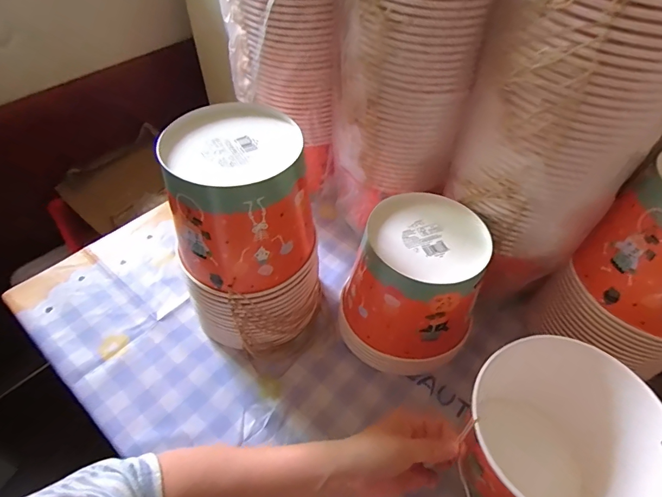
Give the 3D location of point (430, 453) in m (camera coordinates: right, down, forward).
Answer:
(0.087, 0.180, 0.351)

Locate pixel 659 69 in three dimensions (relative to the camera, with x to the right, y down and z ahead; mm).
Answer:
(241, -131, 294)

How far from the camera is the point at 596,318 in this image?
460 millimetres

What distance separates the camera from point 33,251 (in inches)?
43.36

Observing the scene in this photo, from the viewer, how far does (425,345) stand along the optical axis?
455mm

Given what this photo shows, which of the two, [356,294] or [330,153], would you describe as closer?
[356,294]

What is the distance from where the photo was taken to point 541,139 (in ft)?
1.156

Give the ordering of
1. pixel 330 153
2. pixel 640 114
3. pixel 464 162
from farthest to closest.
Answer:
pixel 330 153 → pixel 464 162 → pixel 640 114

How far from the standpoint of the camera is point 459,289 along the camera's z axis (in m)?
0.393

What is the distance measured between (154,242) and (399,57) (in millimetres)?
452

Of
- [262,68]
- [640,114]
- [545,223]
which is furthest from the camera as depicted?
[262,68]

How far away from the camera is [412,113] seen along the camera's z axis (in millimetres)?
445

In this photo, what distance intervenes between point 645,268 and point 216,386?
474 mm

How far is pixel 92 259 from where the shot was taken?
0.594 meters

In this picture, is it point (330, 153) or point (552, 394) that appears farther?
point (330, 153)

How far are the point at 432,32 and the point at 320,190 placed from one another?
34.6cm

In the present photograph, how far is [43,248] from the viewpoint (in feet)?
3.649

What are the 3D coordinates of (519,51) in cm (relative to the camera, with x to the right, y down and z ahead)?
(15.6, -16.2, 33.1)

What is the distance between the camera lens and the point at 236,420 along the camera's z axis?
0.458 metres

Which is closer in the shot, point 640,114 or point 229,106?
point 640,114

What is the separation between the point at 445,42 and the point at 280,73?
8.31 inches

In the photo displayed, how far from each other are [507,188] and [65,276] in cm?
59.0

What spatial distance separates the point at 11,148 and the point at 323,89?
2.621 ft
